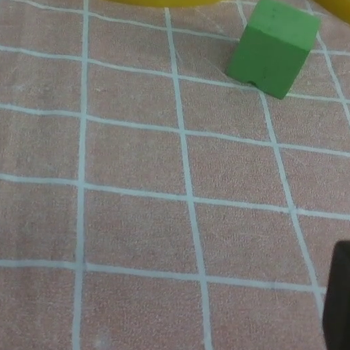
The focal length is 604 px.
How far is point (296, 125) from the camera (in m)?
0.308
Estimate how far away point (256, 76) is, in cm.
31.8
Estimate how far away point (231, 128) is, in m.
0.294
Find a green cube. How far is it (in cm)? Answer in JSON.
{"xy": [272, 47], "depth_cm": 30.6}
